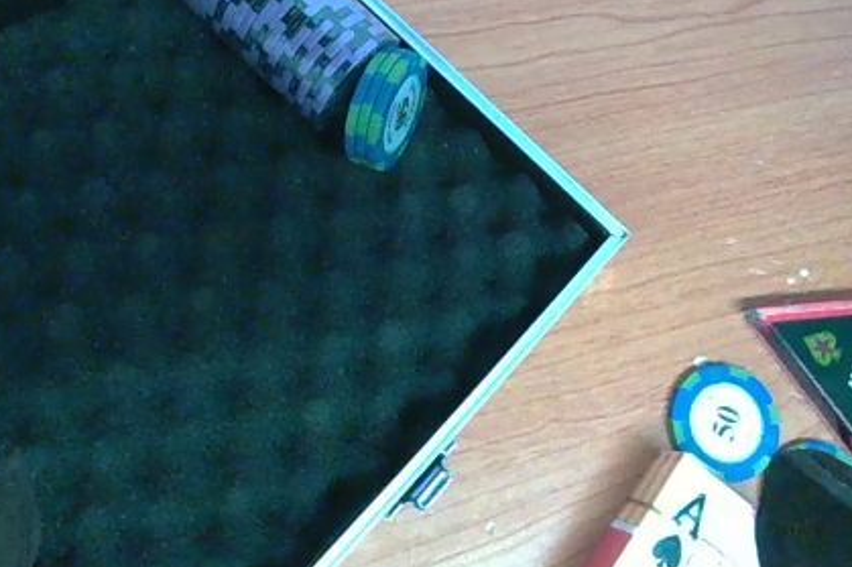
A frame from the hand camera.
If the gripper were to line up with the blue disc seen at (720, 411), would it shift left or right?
right
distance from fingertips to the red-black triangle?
25 cm
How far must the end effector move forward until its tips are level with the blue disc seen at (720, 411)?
15 cm
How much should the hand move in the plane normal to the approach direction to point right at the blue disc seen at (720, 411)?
right: 11 cm, down: 11 cm
